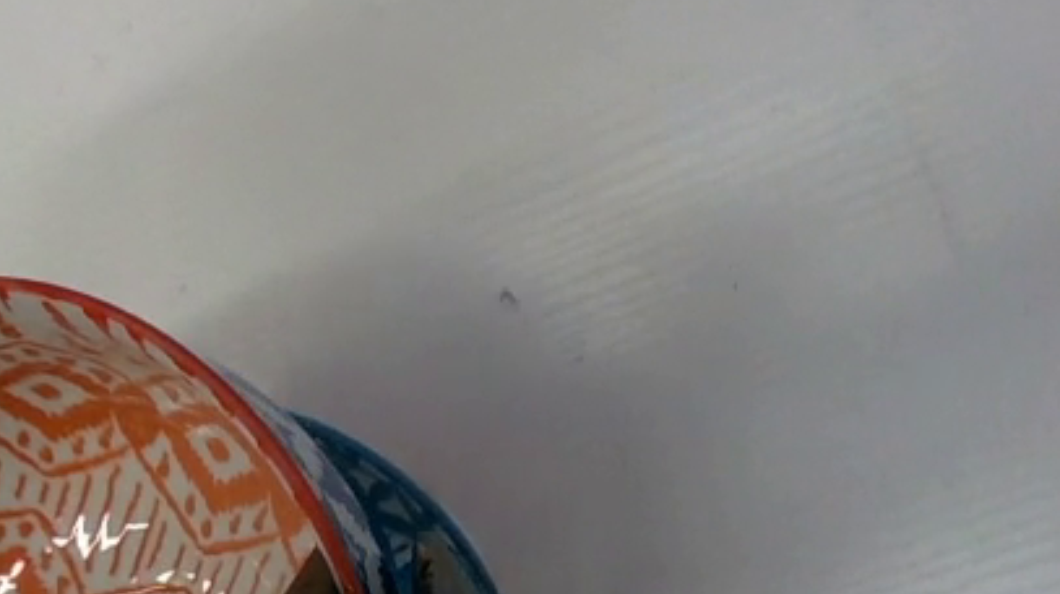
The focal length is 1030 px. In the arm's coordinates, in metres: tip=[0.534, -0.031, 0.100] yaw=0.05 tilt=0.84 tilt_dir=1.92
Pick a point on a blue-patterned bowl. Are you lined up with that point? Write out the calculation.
Blue-patterned bowl: at (402, 511)
Spot straight below the gripper: (510, 460)
Gap right in the image ≈ -0.006 m
Gap up in the image ≈ -0.002 m
Image right, in the arm's axes = (cos(yaw), sin(yaw)) = (cos(0.05), sin(0.05)) = (0.999, 0.050)
Image up, in the arm's axes = (-sin(yaw), cos(yaw)) = (-0.050, 0.999)
Move = gap right · image right + gap up · image up = -0.006 · (0.999, 0.050) + (-0.002) · (-0.050, 0.999) = (-0.006, -0.002) m
Target = tip + move = (0.534, -0.031) + (-0.006, -0.002) = (0.528, -0.033) m
Length of the move = √((-0.006)² + (-0.002)²) = 0.006 m
Lined up (within 0.02 m)? 0.006 < 0.02, so yes
